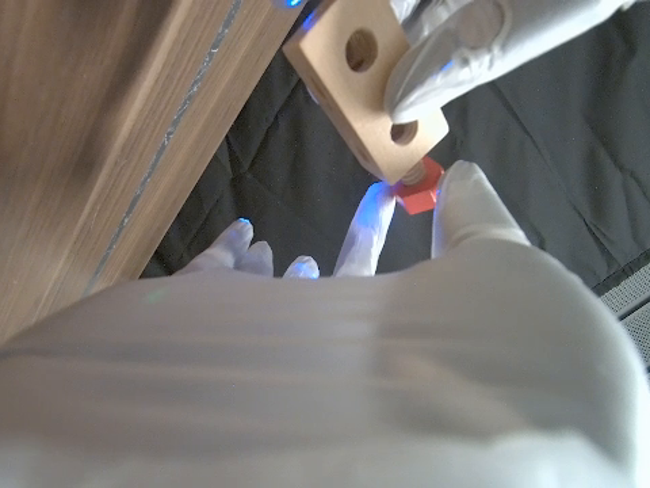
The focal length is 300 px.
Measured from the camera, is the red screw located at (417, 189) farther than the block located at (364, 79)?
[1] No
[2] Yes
2
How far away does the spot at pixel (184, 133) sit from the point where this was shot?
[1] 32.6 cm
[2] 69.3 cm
1
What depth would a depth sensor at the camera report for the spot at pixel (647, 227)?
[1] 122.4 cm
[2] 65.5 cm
2
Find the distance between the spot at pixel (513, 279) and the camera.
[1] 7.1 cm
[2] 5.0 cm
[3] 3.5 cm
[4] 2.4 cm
1
